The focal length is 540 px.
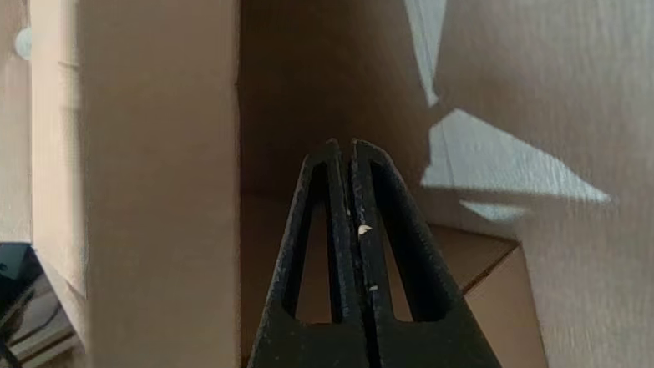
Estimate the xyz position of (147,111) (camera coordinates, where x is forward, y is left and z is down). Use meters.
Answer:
(0.145, 0.050, -0.020)

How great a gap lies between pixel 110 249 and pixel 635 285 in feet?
0.569

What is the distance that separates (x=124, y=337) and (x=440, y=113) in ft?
0.499

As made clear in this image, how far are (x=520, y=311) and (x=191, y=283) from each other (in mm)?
133

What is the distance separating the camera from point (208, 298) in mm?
157

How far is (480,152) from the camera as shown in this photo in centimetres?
22.3

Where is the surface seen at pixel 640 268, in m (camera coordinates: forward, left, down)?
(0.188, -0.106, 0.029)

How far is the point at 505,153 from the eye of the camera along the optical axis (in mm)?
213

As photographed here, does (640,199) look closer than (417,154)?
Yes

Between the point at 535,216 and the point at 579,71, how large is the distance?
0.060m

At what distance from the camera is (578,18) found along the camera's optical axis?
17.3 cm

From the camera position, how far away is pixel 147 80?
144 mm

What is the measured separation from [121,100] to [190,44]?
0.081ft

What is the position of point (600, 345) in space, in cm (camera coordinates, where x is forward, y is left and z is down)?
(21.2, -10.5, 6.2)

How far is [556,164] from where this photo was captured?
198 millimetres

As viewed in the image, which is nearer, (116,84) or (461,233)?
(116,84)

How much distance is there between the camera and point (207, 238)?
157mm

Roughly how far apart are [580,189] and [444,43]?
0.075 metres

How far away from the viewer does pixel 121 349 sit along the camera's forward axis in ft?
0.487

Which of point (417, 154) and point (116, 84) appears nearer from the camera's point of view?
point (116, 84)

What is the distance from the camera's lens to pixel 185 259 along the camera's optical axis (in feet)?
0.506
